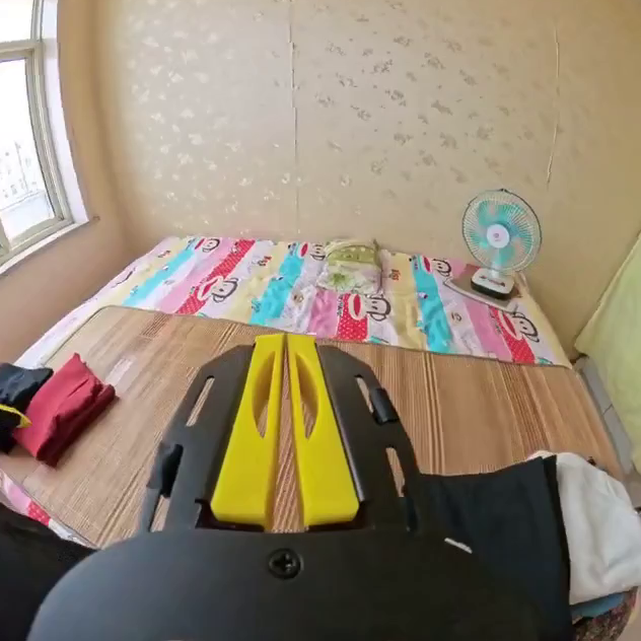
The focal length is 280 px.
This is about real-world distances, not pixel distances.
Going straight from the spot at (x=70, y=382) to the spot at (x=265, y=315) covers 80 centimetres.
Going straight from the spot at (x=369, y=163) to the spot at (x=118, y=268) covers 203 centimetres.
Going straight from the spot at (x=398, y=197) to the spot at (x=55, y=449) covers 197 centimetres.
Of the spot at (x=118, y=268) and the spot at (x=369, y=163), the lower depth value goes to the spot at (x=369, y=163).
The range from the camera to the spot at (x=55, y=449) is 51 centimetres.
